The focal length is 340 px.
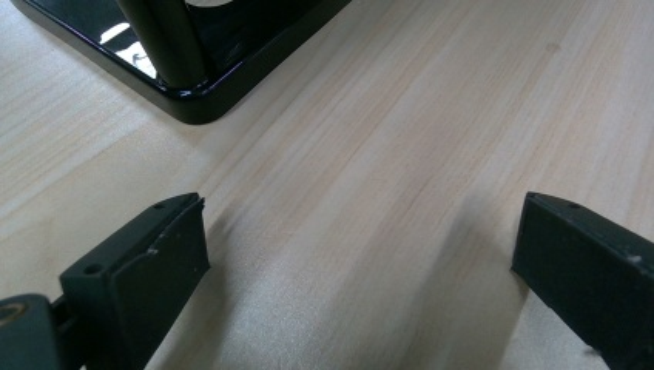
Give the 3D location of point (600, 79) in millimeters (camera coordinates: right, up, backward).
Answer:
(109, 42, -132)

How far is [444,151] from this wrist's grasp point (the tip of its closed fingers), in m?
0.037

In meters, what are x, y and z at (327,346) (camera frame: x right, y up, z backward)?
(0.000, -0.043, -0.088)

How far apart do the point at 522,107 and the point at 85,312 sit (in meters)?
0.143

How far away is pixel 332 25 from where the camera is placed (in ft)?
0.474

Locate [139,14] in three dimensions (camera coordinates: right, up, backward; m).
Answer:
(-0.051, 0.046, -0.090)

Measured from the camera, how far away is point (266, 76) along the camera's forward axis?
5.13 inches

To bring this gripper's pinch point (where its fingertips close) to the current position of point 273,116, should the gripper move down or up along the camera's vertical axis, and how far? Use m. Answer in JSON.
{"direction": "up", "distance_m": 0.032}

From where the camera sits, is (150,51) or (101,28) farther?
(101,28)

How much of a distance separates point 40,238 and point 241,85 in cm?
7.9

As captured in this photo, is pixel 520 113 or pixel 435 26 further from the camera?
pixel 435 26

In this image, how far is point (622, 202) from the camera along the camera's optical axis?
10.8 cm

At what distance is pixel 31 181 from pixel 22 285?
0.115 feet

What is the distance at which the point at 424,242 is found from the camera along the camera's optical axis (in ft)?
0.332

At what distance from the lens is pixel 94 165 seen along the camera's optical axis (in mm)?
112

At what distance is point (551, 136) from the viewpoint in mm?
119

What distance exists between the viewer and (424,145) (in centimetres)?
11.7

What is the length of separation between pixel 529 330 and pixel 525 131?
6.8 cm

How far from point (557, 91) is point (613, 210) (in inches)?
1.96

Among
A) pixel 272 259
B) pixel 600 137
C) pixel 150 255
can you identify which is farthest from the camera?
pixel 600 137

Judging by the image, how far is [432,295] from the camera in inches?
3.71

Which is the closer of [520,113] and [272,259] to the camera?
[272,259]

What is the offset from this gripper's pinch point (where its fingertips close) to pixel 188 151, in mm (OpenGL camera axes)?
(-57, 19, -1)

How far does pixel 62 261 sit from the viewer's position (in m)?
0.097

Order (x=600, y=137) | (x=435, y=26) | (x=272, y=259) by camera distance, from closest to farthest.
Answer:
(x=272, y=259) → (x=600, y=137) → (x=435, y=26)

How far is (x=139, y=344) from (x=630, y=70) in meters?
0.189

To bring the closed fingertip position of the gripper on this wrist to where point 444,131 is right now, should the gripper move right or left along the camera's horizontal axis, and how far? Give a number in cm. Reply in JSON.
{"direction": "right", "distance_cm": 3.2}
